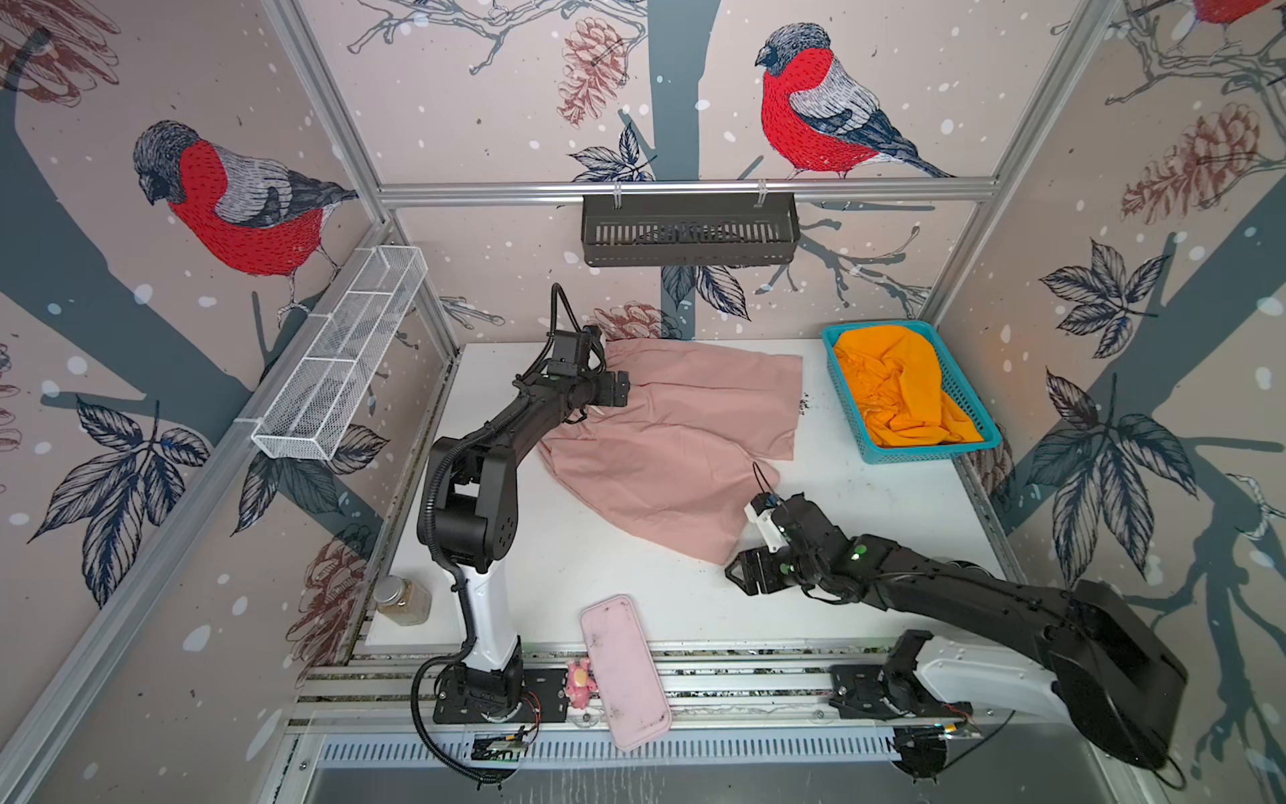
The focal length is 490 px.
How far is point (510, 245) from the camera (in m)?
1.062
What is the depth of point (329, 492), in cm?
83.2
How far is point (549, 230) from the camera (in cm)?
102.3
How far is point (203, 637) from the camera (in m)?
0.602
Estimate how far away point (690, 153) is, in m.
0.919
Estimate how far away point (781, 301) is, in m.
1.189
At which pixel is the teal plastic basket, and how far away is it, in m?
(903, 396), 1.019 m
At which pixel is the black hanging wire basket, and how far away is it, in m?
(619, 230), 0.952 m
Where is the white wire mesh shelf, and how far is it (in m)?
(305, 419), 0.706 m
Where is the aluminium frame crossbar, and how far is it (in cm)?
(986, 192), 93.7 cm
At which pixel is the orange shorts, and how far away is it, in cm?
(895, 372), 105.4 cm
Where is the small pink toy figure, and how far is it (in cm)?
(580, 686), 73.1 cm
